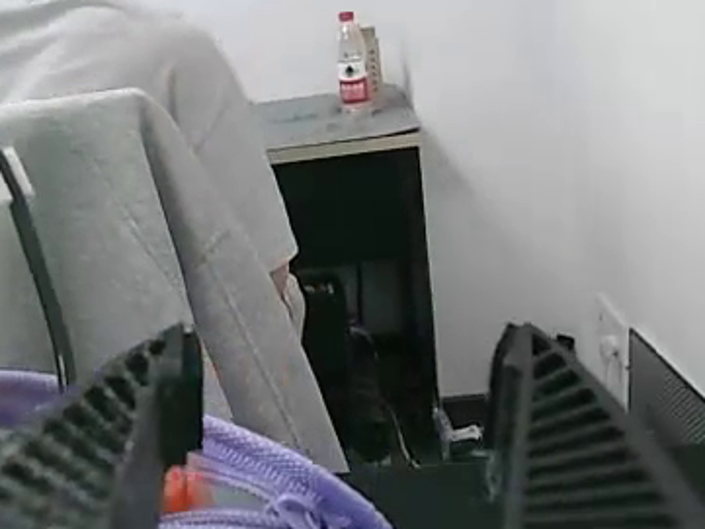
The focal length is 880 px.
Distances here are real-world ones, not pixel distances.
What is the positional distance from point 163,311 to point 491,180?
1.227 metres

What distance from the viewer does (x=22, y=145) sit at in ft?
1.899

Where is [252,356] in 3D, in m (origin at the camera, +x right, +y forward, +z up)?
(-0.074, 0.655, -0.068)

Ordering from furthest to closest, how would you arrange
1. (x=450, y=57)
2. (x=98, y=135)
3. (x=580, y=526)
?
(x=450, y=57)
(x=98, y=135)
(x=580, y=526)

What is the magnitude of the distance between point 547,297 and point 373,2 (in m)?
0.715

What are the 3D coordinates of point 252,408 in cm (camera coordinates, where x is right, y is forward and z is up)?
(-7.4, 66.0, -10.7)

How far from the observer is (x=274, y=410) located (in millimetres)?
668

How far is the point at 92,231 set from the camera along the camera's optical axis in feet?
1.955

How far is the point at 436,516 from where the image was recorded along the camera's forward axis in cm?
48.4

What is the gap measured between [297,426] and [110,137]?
0.870 ft

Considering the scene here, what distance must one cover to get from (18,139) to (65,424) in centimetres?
52.2

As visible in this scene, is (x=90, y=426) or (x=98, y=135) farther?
(x=98, y=135)

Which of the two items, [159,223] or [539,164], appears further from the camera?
[539,164]

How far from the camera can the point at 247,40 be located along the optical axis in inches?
74.08

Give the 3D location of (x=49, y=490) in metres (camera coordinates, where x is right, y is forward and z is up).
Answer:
(-0.033, 0.096, -0.024)

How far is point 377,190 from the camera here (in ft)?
5.778

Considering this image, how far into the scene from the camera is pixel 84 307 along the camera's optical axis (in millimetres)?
607

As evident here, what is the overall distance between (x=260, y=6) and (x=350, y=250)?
0.565 metres

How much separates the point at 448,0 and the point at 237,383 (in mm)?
1196

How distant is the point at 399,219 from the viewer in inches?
70.21

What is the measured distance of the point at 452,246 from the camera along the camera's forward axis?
71.48 inches

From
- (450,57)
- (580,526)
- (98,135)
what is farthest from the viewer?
(450,57)

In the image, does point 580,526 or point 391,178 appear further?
point 391,178
